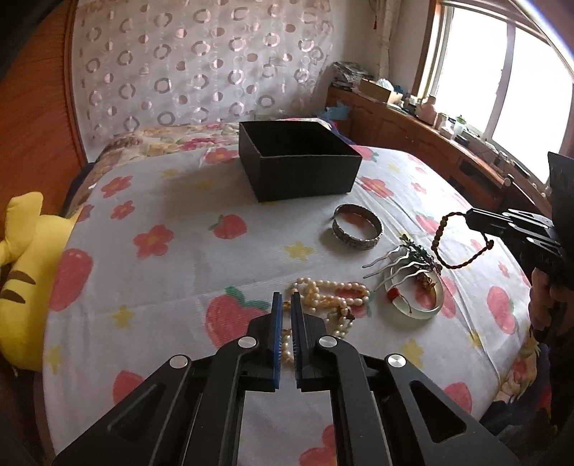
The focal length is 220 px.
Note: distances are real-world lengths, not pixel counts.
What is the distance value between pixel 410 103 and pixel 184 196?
2.012m

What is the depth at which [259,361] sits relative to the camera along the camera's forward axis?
75mm

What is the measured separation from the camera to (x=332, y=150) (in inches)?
11.60

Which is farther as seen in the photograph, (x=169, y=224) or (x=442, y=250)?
(x=442, y=250)

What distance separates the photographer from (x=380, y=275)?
0.195 m

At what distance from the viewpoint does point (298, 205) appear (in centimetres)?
25.0

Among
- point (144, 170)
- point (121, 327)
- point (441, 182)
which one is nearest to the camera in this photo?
point (121, 327)

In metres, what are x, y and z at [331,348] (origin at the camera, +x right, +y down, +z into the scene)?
(0.017, 0.040, 0.077)

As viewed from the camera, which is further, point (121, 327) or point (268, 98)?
point (268, 98)

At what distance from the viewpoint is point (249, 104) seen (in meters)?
1.737

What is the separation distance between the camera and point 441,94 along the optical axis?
1.251m

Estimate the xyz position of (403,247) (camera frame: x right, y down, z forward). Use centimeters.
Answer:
(13.1, 0.4, 22.4)

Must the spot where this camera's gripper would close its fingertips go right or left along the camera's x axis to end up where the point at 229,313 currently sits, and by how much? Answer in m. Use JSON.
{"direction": "left", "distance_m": 0.042}

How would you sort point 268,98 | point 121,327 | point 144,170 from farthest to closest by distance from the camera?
1. point 268,98
2. point 144,170
3. point 121,327

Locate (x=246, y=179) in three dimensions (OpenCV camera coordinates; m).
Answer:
(-0.053, -0.084, 0.276)

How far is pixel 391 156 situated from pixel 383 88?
1483 mm

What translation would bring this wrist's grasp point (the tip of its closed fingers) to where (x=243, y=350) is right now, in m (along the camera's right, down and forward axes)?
(-0.017, 0.006, -0.054)

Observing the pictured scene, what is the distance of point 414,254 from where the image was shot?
7.99 inches

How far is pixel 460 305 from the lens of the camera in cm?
17.7

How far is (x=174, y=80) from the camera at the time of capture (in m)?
1.277

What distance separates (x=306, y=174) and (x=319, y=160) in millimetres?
22

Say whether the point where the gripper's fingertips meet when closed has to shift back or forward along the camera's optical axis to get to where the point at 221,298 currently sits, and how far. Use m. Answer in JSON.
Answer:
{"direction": "forward", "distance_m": 0.030}

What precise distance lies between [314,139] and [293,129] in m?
0.038

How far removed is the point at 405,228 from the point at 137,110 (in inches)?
82.88

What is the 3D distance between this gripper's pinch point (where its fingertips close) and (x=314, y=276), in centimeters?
6.0

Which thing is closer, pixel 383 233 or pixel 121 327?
pixel 121 327

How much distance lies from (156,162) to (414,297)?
39.3cm
